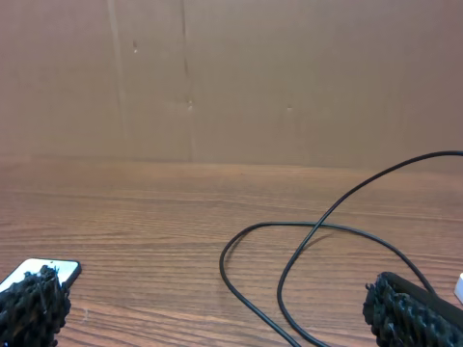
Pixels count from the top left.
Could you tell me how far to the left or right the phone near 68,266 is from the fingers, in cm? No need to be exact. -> 18 centimetres left
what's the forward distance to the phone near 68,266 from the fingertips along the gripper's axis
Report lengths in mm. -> 211 millimetres
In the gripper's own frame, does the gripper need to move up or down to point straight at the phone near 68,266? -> down
